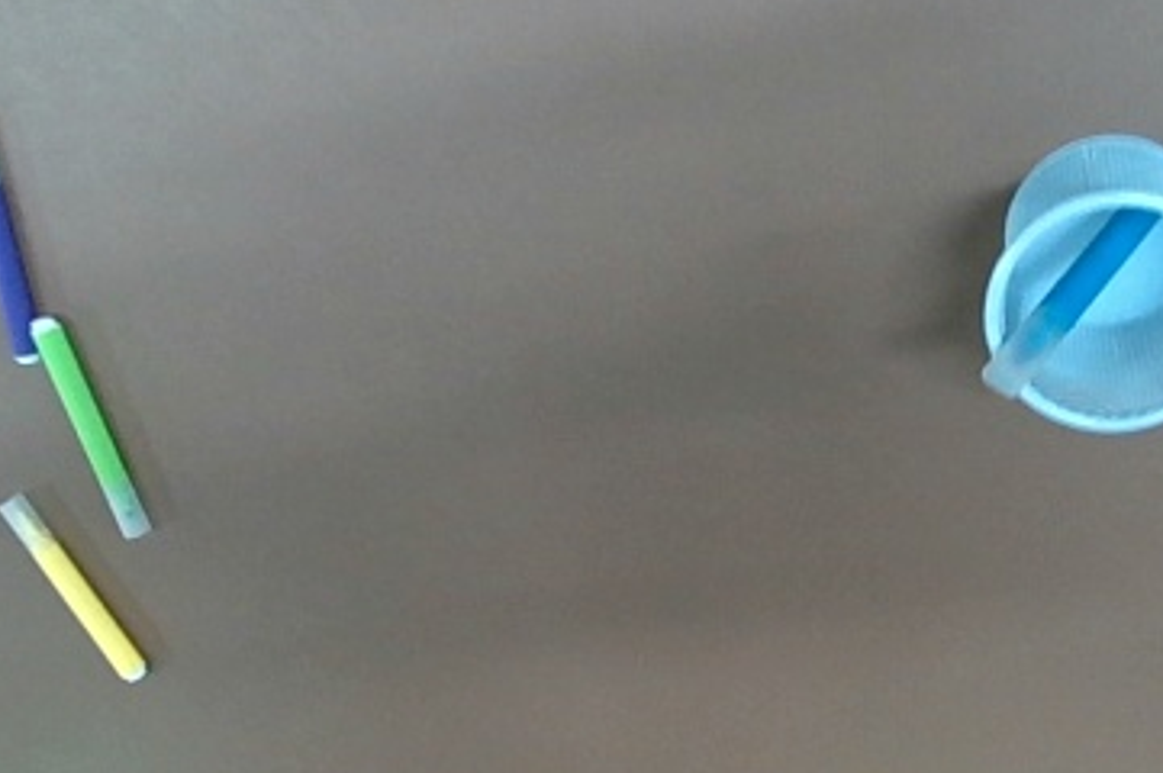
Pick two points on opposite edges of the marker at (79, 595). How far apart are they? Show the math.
True size ≈ 13.0 cm
Endpoints: (10, 501), (140, 678)
Size in pixels = √((140 - 10)² + (678 - 501)²) = 220 px
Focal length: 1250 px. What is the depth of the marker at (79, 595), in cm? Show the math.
Depth = focal length · true size / size in pixels = 1250 · 13.0 / 220 = 73.9 cm
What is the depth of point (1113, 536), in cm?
58.3
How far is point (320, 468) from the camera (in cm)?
67.2
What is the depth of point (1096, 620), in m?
0.604
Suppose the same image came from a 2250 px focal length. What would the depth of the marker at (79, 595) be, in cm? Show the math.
Depth = focal length · true size / size in pixels = 2250 · 13.0 / 220 = 133.0 cm
